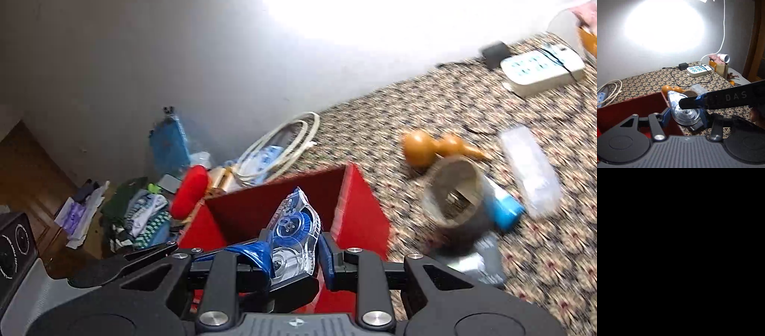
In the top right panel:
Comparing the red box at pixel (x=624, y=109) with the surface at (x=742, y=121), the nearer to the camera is the surface at (x=742, y=121).
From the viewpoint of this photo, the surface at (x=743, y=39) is 975 mm away.
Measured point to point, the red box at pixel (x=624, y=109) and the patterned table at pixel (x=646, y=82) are 321 mm apart.
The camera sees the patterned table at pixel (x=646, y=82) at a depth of 583 mm.
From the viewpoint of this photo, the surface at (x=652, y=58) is 663 mm away.
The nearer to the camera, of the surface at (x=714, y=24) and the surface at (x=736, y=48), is the surface at (x=714, y=24).
